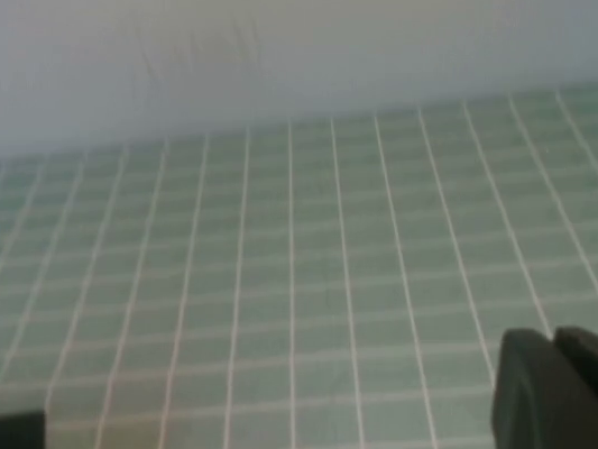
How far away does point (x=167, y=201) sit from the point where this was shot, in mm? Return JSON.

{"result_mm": 708}

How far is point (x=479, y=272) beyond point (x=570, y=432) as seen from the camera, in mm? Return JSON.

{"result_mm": 484}

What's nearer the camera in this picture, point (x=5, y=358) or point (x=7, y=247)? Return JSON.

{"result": "point (x=5, y=358)"}

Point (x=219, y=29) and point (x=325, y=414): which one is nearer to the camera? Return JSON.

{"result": "point (x=325, y=414)"}

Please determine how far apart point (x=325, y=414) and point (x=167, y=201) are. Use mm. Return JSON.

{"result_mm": 321}

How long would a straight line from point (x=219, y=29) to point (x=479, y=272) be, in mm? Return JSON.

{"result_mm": 365}

